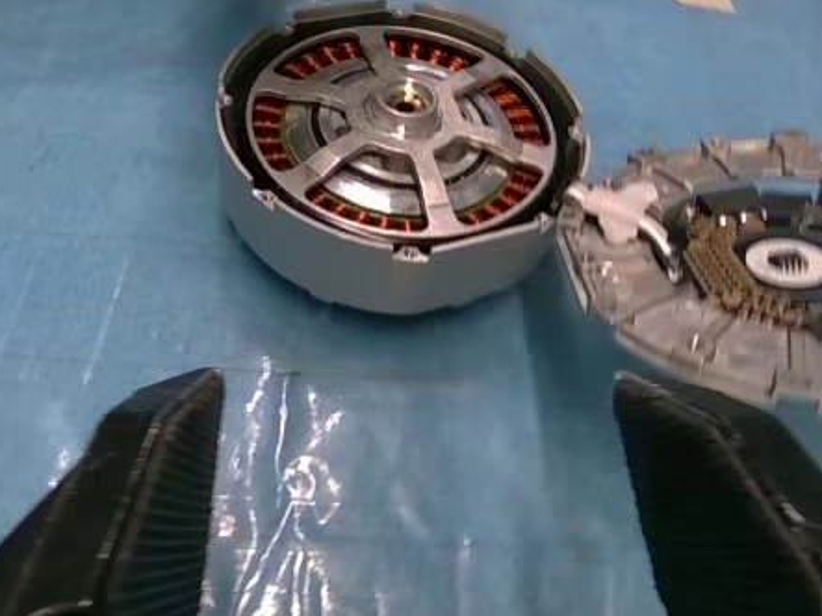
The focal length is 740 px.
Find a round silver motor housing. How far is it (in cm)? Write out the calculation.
Position in the image: (392, 180)
Opposite edges: (229, 158), (587, 158)
Size in the image = 587 - 229 = 358 px
Actual size ≈ 8.9 cm
Distance from the camera = focal length · actual size / size in the image = 740 · 8.9 / 358 = 18.4 cm
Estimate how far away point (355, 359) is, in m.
0.181
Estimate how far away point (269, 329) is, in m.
0.184
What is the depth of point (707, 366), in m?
0.136
